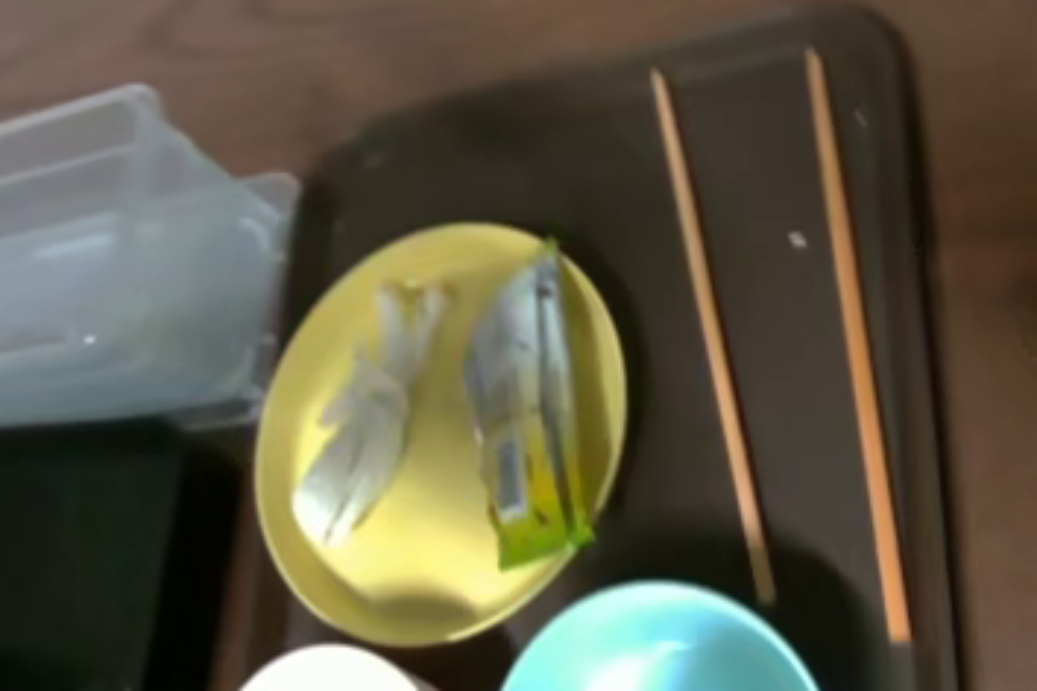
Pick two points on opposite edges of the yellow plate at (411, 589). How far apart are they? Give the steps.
Actual size ≈ 17.9 cm
Opposite edges: (389, 248), (423, 642)
Size in the image = √((423 − 389)² + (642 − 248)²) = 395 px
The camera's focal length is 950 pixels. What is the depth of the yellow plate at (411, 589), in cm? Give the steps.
Distance from the camera = focal length × actual size / size in the image = 950 × 17.9 / 395 = 43.1 cm
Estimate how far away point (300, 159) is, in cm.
51.6
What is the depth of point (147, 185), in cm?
41.4
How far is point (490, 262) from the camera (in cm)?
42.7
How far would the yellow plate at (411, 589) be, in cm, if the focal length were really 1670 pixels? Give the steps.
Distance from the camera = focal length × actual size / size in the image = 1670 × 17.9 / 395 = 75.7 cm
